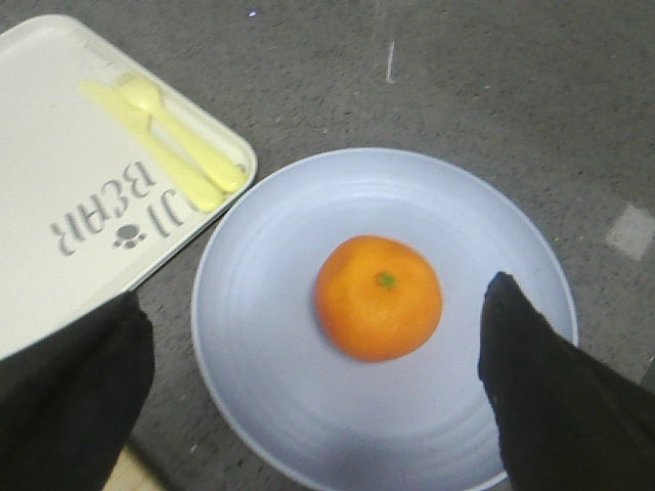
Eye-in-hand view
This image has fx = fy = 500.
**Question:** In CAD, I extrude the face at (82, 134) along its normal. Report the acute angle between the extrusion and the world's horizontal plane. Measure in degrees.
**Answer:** 89°

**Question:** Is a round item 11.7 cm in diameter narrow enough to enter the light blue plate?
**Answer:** yep

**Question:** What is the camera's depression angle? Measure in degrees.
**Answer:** 62°

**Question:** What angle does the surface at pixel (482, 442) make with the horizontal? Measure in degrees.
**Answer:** 39°

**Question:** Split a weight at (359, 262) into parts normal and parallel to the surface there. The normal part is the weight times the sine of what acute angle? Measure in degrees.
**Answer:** 75°

